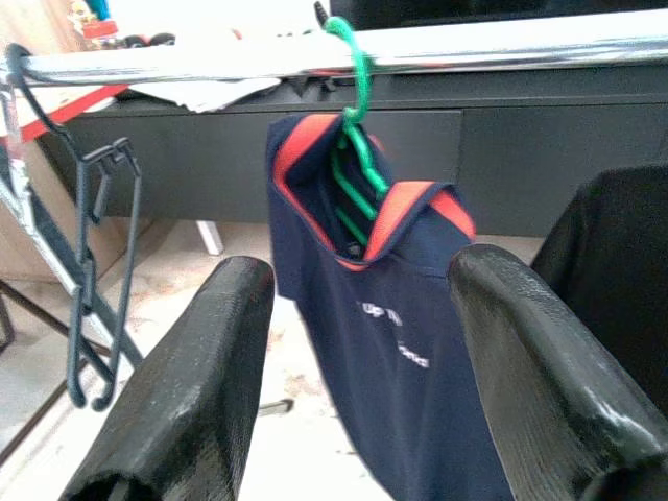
Tell me which of the spot at [460, 259] and the spot at [167, 96] sits nearer to the lens.
=> Closer: the spot at [460, 259]
Tell me which of the spot at [542, 368] and the spot at [359, 264] sits nearer to the lens.
=> Closer: the spot at [542, 368]
how far between the spot at [460, 259] and the spot at [207, 117]
=> They're about 36.9 inches apart.
